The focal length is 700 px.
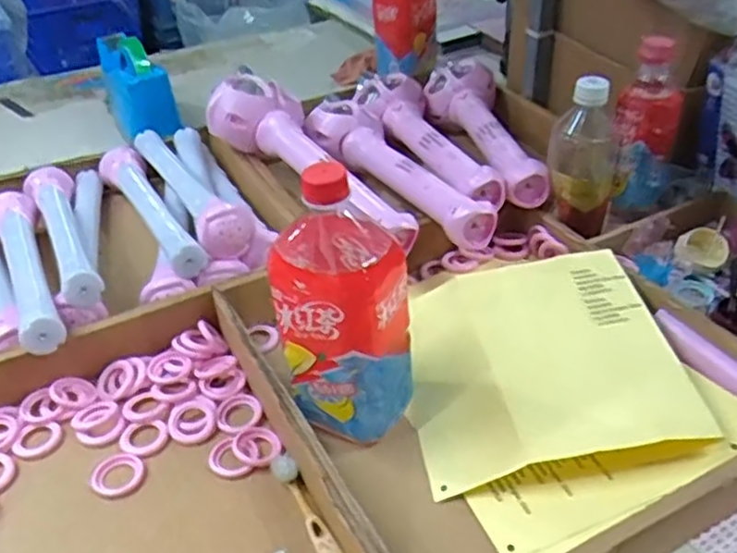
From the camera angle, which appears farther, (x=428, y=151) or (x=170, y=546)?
(x=428, y=151)

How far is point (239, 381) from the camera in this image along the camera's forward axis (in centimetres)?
59.9

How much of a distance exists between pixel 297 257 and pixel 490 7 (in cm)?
85.2

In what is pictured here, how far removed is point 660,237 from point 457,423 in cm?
31.8

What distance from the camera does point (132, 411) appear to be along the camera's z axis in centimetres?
57.7

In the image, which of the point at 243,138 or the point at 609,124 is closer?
the point at 609,124

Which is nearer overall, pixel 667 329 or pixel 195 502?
pixel 195 502

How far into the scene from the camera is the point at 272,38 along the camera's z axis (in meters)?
1.29

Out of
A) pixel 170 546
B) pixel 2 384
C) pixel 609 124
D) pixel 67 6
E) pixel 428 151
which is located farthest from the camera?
pixel 67 6

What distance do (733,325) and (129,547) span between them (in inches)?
20.20

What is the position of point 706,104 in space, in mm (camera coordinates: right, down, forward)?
(352, -180, 733)

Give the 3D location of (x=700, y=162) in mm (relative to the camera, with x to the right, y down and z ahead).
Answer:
(362, -125, 767)

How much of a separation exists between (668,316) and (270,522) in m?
0.37

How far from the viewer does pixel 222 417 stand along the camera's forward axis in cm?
57.1

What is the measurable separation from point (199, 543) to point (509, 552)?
211 mm

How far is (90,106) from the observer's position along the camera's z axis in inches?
42.42

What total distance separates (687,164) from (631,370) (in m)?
0.31

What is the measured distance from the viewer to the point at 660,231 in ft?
2.31

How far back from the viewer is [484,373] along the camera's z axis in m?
0.56

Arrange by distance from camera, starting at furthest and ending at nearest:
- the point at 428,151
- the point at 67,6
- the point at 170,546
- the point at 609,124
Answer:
the point at 67,6
the point at 428,151
the point at 609,124
the point at 170,546

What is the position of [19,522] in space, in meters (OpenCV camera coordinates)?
(-0.249, 0.176, 0.503)

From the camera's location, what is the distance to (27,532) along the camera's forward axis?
496 mm

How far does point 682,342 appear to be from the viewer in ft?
1.94
